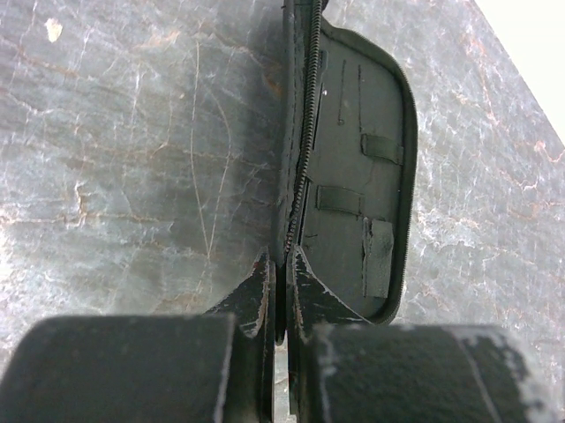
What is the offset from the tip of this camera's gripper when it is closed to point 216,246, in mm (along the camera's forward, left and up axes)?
(55, 40, -1)

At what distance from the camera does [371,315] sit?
0.248 metres

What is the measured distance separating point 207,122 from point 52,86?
78mm

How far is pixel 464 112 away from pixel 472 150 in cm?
4.1

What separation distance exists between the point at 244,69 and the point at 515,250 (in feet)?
1.232

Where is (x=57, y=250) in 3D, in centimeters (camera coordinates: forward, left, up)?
(16.2, 10.8, -1.8)

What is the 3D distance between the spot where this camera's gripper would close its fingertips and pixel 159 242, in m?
0.078

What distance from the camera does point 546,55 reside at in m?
0.429

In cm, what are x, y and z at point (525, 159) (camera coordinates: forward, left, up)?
(43.2, -30.0, 6.7)

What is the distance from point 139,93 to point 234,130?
0.187 feet

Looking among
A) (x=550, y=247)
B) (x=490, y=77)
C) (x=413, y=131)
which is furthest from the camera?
(x=550, y=247)

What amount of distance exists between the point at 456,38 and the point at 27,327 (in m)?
0.427

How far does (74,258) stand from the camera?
0.165 meters

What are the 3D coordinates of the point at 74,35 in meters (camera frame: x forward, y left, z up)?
(0.170, 0.106, 0.088)

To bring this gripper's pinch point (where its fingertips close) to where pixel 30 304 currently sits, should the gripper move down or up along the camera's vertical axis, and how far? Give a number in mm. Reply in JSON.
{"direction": "down", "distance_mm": 23}

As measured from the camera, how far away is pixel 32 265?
0.156 metres

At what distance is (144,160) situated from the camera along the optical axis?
7.28 inches

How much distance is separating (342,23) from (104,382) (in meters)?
0.296

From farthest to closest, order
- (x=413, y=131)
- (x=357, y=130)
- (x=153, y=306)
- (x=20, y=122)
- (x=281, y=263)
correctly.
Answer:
(x=413, y=131), (x=357, y=130), (x=153, y=306), (x=20, y=122), (x=281, y=263)

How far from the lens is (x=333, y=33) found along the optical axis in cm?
25.0

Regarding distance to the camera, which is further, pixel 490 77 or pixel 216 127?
pixel 490 77

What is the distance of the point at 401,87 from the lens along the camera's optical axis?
28.4cm

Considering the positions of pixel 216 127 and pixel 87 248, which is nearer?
pixel 87 248

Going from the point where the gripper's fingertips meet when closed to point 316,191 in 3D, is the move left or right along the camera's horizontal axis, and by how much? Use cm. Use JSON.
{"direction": "right", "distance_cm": 2.1}

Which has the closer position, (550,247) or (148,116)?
(148,116)

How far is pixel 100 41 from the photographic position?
17.6 centimetres

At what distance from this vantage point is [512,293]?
0.398 meters
